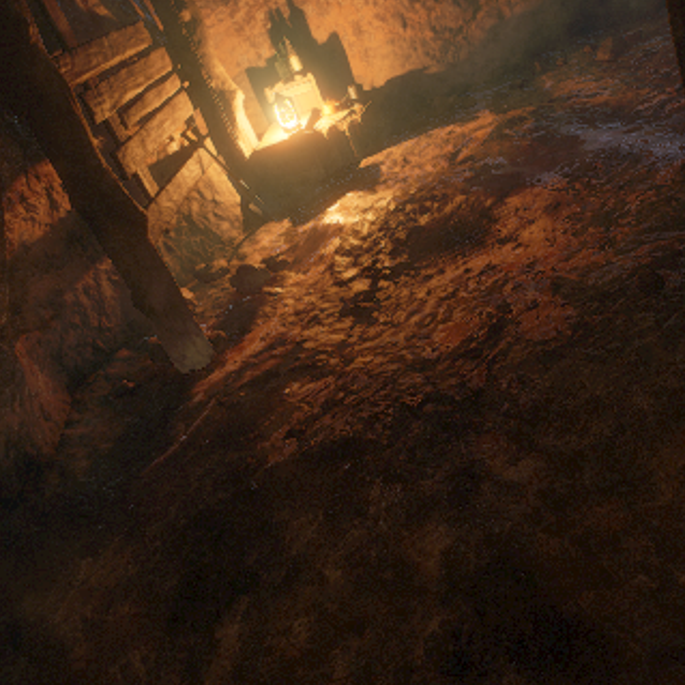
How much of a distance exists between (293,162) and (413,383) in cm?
446

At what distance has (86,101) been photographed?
5.09 m

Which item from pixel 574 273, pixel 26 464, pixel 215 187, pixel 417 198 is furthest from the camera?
pixel 215 187

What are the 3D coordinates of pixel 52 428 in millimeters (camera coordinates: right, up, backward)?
(-2115, -595, -5132)

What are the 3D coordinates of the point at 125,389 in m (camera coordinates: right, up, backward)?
(-1.67, -0.33, -5.37)

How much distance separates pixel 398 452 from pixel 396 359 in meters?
0.84

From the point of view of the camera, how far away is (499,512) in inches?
121

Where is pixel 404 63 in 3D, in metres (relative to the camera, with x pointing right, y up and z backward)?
(0.80, 3.57, -8.35)

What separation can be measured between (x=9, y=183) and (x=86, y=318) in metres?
1.26

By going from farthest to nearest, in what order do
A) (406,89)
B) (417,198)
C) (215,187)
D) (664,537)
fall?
(406,89), (215,187), (417,198), (664,537)

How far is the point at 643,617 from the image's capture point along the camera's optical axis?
8.45 feet

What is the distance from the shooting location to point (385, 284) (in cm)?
533

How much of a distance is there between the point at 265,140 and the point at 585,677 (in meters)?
6.62

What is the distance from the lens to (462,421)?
3.64 m

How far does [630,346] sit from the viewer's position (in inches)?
136

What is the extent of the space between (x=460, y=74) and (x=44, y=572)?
7226 millimetres

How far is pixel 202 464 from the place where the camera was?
4.10 metres

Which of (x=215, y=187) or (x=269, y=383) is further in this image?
(x=215, y=187)

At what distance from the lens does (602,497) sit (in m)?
2.98

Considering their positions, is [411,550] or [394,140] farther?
[394,140]

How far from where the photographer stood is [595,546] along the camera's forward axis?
284cm

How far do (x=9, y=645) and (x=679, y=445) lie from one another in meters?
3.34

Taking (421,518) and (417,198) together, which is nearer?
(421,518)
